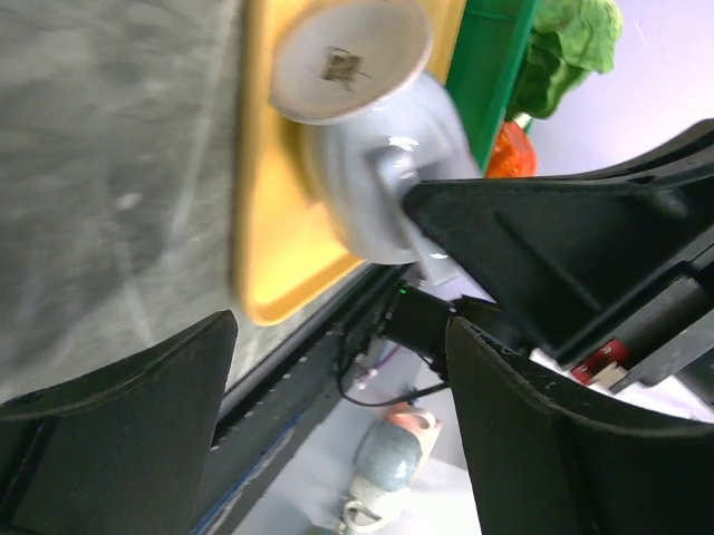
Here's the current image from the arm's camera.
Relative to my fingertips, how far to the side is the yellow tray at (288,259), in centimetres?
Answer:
Probably 3.4 cm left.
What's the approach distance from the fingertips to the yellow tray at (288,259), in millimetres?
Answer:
Approximately 84 mm.
